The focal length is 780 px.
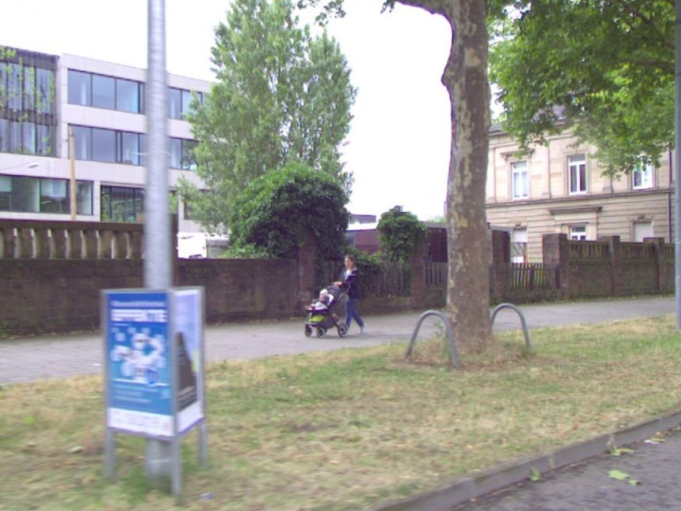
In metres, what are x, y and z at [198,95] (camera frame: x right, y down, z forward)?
(-6.94, -7.52, 37.49)

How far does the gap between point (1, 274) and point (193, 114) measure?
24090 mm

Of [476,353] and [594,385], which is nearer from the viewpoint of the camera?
[594,385]

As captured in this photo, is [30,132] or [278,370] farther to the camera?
[30,132]

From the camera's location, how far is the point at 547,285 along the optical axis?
3064 cm

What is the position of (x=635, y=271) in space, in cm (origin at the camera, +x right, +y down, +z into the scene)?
(1278, 68, 3623)

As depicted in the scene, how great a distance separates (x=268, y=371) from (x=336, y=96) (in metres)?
28.7

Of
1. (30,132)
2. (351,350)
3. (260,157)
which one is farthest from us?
(30,132)

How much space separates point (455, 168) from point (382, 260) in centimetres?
1217

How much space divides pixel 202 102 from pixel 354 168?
7933 mm

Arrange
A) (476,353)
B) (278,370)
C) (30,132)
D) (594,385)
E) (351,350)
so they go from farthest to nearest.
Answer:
(30,132)
(351,350)
(476,353)
(278,370)
(594,385)

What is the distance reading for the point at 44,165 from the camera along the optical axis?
51.0m

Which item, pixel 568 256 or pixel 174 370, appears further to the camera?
pixel 568 256

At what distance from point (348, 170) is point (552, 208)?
15.0 m

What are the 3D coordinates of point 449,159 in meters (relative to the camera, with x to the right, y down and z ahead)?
(1.51, -1.31, 11.34)

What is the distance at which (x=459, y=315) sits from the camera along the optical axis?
11.2m

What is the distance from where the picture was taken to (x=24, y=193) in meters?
52.3

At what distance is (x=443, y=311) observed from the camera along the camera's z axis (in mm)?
10506

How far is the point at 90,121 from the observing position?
53.6 metres

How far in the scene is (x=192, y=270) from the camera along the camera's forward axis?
1834 centimetres

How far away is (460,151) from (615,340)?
5.82 m

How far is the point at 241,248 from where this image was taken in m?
20.0

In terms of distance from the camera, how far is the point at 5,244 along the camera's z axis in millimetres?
15040
